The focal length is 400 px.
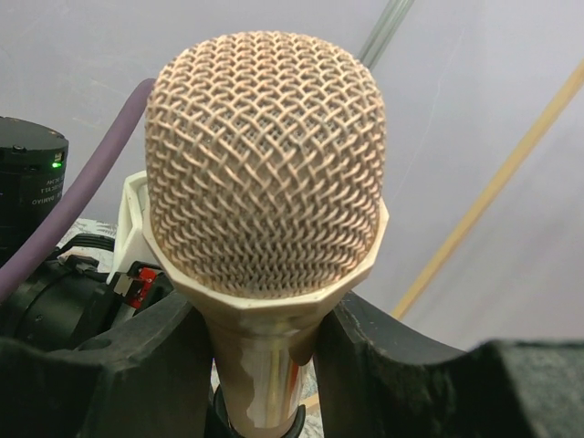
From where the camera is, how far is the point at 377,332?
0.08 metres

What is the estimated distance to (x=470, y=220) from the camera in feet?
1.60

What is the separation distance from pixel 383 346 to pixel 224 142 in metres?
0.05

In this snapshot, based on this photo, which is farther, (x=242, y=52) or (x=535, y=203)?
(x=535, y=203)

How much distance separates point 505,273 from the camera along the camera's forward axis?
64.4cm

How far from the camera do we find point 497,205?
66.7 cm

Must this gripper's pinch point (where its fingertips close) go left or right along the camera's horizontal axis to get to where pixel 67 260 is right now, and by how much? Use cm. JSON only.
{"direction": "left", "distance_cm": 11.2}

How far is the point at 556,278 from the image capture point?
23.60 inches

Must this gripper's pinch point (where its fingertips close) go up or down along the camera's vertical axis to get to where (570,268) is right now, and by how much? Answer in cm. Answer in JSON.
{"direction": "down", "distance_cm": 5.2}

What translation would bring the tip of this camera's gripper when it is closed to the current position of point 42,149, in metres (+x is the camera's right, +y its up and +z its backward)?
(-0.110, 0.054, -0.034)

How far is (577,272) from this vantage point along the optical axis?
1.918 ft

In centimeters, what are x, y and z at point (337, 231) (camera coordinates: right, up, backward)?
(0.8, -0.2, -7.0)

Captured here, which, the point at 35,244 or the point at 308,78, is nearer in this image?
the point at 308,78

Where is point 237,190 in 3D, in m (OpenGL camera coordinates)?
(-0.009, 0.005, -0.063)

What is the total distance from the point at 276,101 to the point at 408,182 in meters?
0.75

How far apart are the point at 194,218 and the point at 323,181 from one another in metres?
0.02

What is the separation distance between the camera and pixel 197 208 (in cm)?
6.5

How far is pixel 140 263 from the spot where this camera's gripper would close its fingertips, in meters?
0.07

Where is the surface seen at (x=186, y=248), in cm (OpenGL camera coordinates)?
(-1.9, -0.5, -6.9)

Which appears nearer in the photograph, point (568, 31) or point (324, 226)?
point (324, 226)

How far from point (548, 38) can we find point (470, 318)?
467 millimetres

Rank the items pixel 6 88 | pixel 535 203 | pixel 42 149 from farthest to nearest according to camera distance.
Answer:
1. pixel 535 203
2. pixel 6 88
3. pixel 42 149

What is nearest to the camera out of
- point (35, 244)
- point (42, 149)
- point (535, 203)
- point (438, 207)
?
point (35, 244)

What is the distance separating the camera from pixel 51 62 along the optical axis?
0.52 m

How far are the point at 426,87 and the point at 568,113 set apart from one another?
24.3cm

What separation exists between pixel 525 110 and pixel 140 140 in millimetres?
636

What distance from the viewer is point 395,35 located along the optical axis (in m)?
0.85
